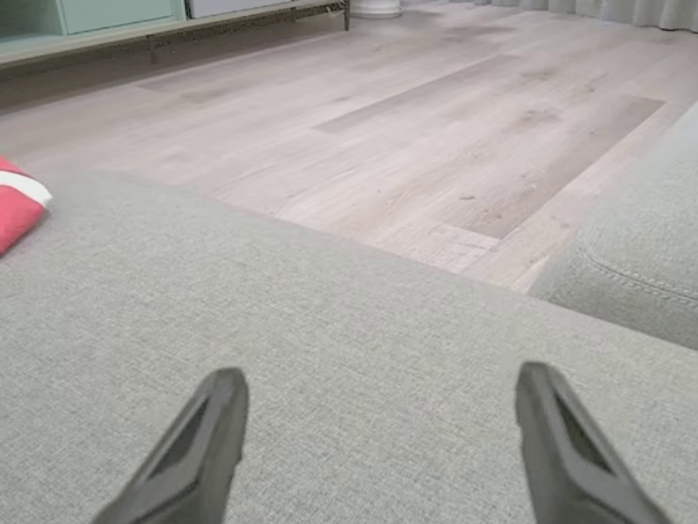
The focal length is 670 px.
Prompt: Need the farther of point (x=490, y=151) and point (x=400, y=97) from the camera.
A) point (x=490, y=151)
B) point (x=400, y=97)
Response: B

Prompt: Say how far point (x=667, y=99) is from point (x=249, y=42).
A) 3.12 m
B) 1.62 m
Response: B

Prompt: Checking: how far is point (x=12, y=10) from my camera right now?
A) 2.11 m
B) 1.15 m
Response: A

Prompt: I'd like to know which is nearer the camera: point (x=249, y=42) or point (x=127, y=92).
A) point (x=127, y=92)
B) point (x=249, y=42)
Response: A

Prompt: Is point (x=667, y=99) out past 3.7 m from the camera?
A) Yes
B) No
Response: B

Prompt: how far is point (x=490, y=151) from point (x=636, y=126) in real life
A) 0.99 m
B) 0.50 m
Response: B

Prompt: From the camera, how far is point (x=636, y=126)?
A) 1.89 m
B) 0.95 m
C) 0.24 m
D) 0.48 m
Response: A

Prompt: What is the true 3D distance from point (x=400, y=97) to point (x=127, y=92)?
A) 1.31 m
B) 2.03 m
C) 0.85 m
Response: C

